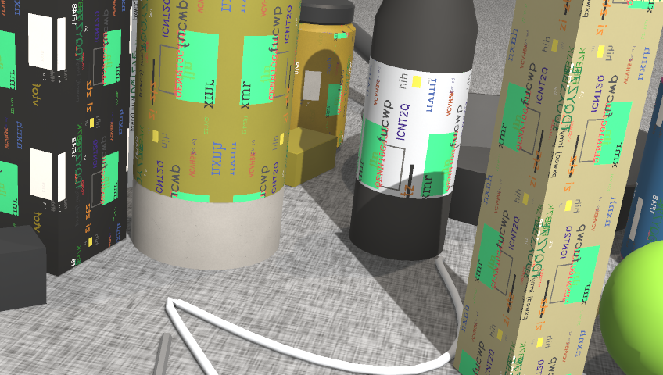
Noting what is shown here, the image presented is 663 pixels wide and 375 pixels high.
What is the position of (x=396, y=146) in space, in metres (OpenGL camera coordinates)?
(0.037, 0.024, -0.500)

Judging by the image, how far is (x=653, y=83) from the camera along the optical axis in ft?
3.736

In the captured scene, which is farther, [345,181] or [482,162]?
[482,162]

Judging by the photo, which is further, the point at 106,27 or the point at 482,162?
the point at 482,162

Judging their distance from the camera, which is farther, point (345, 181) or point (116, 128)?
point (345, 181)

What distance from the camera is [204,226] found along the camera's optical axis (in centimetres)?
47.3

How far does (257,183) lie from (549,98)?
0.620 ft

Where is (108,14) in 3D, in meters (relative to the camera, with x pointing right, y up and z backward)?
(-0.115, 0.089, -0.447)

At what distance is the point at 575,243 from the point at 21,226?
0.880 ft

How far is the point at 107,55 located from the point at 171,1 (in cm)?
4.7

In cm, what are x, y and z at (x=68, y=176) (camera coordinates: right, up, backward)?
(-13.4, 0.6, -44.5)

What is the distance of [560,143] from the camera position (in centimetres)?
34.0

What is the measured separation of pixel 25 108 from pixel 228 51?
10.5 centimetres

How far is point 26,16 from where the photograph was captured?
417 mm

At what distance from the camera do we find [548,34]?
0.338 m

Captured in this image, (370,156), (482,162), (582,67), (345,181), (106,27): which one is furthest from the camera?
(482,162)

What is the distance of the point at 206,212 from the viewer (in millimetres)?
471

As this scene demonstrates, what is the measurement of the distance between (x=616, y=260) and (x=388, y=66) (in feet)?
0.657

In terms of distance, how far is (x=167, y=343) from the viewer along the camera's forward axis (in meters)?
0.397

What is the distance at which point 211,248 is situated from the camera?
47.8 centimetres

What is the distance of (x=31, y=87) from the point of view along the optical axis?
427mm

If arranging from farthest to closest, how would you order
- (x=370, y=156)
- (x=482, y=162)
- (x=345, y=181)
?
(x=482, y=162), (x=345, y=181), (x=370, y=156)

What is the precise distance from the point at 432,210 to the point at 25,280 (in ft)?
0.758
